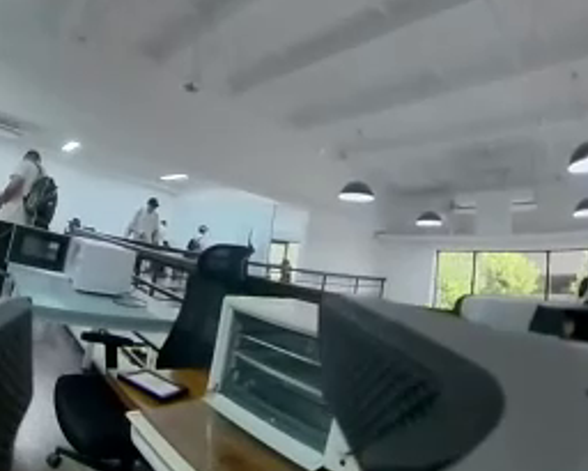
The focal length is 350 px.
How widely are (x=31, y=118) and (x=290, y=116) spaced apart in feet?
13.489

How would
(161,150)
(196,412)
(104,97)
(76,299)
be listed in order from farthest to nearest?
(161,150) > (104,97) > (76,299) > (196,412)

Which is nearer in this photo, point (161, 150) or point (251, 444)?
point (251, 444)

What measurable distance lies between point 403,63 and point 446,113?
4.254 ft

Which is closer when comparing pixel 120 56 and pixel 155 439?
pixel 155 439

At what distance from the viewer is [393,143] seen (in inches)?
236.63

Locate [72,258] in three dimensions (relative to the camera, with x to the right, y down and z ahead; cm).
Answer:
(-120.0, 19.0, 170.0)

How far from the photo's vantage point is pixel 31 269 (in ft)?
5.221

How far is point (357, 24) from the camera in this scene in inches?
138.48

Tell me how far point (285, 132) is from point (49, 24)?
4.119 meters

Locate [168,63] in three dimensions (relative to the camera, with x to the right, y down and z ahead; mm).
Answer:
(-1605, -2297, 4036)

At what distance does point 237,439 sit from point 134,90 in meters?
4.400

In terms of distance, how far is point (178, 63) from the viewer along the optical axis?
4.063 meters

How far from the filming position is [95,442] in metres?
0.915

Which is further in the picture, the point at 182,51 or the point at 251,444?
the point at 182,51

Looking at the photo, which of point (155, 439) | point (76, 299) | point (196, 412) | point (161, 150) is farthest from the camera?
point (161, 150)

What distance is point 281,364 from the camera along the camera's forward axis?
0.772 m

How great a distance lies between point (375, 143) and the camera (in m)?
6.134

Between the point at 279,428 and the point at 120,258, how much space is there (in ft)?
4.199

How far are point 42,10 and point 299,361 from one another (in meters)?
4.304

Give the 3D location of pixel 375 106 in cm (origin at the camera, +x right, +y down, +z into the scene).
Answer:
(124.5, -177.9, 492.9)

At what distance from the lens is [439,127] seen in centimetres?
540.8

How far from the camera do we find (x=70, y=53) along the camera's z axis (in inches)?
125.11
